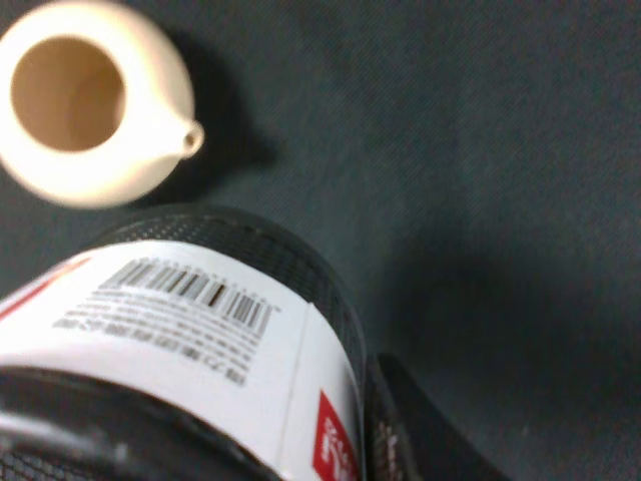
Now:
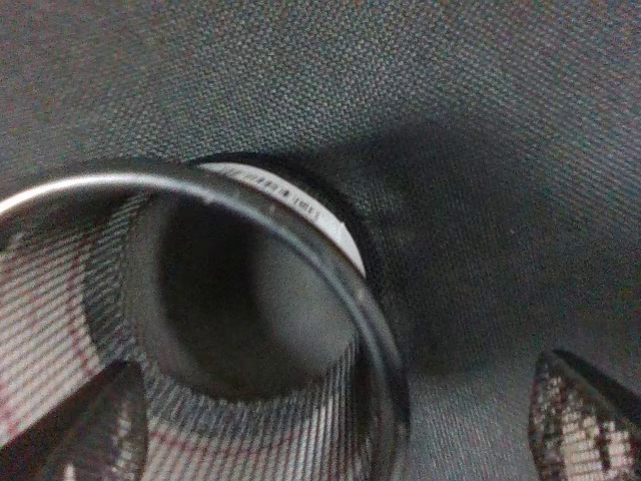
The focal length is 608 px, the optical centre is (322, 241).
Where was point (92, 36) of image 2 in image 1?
out of view
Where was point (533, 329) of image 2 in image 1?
[535, 203]
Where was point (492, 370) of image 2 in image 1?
[506, 227]
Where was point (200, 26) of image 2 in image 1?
out of view
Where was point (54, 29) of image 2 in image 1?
out of view
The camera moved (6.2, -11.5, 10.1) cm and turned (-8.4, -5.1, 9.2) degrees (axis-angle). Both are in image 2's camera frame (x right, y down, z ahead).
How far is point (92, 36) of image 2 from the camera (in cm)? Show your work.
Match in image 1: out of view, so can't triangulate
Depth ≈ 18.7 cm
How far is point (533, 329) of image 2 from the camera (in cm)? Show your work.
Match in image 1: (535, 203)
Lens distortion: small
With the camera's turn undone = (535, 203) rotated by (8.4, 5.1, -9.2) degrees = (587, 69)
Parallax in y = 69 - 329 = -260 px
Pixels from centre = 69 - 241 = -172 px
Depth = (focal length * move down - pixels from centre * move ahead) / parallax = (608 * (-11.5) - (-172) * 10.1) / (-260) = (-6992 - (-1737.2)) / (-260) = -5254.8 / (-260) = 20.2 cm
